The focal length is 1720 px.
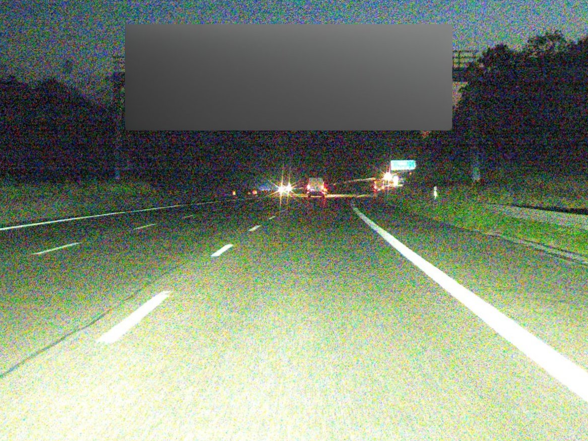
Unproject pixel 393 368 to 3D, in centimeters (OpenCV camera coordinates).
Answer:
(81, 119, 1397)

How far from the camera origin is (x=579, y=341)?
16398 millimetres

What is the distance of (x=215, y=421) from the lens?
11.0 meters

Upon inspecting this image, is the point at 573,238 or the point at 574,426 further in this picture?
the point at 573,238

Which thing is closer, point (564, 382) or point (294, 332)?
point (564, 382)

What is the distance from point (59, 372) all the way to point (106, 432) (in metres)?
3.19

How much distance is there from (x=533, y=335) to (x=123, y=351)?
14.3 ft

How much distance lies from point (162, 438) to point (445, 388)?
3.17m

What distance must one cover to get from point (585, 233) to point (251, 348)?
24.2 meters

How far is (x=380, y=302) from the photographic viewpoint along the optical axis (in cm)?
2111

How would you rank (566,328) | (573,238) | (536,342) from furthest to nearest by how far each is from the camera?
(573,238), (566,328), (536,342)

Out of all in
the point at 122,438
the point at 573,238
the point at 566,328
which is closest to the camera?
the point at 122,438

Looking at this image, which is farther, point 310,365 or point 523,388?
point 310,365

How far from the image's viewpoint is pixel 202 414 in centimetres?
1120

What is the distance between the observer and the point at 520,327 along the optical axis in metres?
17.7

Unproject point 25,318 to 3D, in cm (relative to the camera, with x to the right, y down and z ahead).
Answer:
(-286, 103, 1831)

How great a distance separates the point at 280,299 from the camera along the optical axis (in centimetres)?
2163

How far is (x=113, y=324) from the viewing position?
17714 mm

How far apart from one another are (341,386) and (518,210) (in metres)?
38.4

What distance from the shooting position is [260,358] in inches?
578

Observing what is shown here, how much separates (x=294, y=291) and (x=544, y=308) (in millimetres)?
4038

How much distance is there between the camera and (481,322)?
18489 mm

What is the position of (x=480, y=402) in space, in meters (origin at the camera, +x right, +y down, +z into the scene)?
(1.30, 1.25, 11.92)
